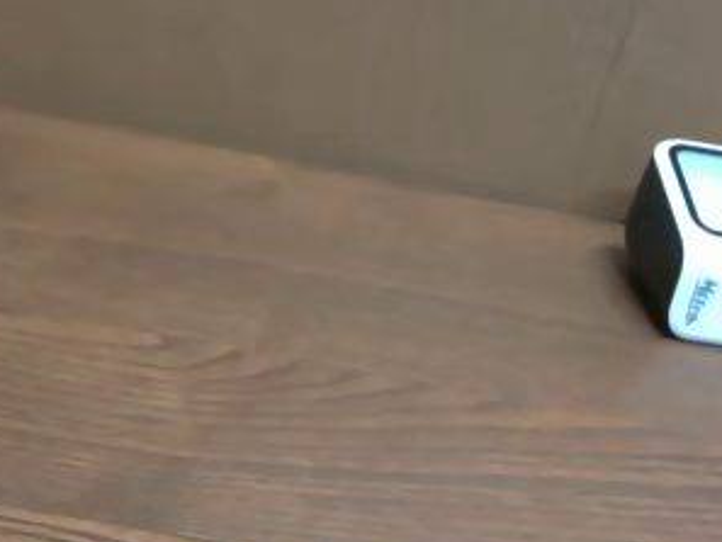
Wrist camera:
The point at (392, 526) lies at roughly 12.5 inches from the camera.
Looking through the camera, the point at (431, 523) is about 12.7 inches away.
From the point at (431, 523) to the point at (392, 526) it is 0.7 inches.
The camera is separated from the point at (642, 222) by 21.0 inches.
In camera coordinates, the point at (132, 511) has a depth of 11.8 inches.
